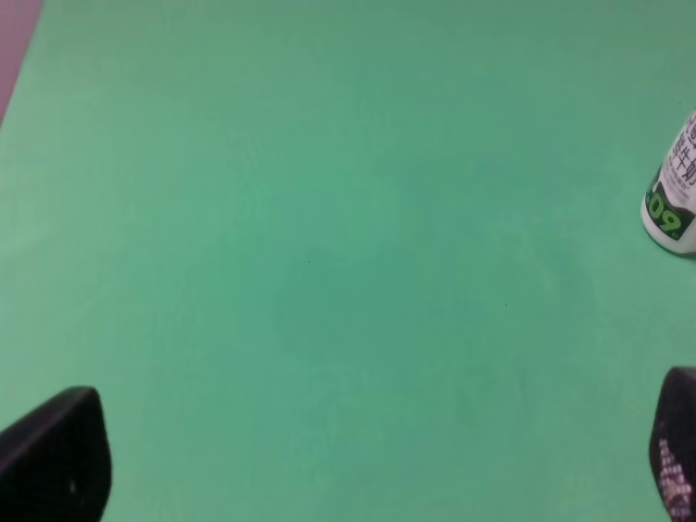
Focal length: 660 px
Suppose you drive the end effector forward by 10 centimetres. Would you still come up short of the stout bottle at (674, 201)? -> Yes.
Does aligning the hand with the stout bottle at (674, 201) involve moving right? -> Yes.
